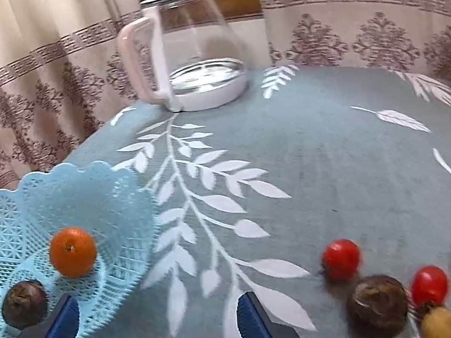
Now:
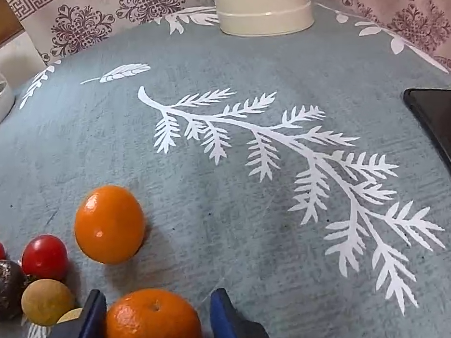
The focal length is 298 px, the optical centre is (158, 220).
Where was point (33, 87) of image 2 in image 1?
[272, 81]
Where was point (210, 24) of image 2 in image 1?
[447, 103]
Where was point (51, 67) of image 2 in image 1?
[287, 69]
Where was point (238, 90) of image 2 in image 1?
out of view
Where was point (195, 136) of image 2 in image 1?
out of view
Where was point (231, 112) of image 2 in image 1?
out of view
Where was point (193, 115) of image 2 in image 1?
out of view
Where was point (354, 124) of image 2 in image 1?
out of view
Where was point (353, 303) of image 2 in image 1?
out of view
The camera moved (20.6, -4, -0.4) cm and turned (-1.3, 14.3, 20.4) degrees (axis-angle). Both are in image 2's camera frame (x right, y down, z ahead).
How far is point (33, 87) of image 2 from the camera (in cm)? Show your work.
Same point in image 1: (272, 81)
Lens distortion: too large to triangulate
Depth by eye ≈ 44.9 cm
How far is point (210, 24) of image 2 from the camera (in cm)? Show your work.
Same point in image 1: (447, 103)
Lens distortion: too large to triangulate
Depth by eye ≈ 34.9 cm
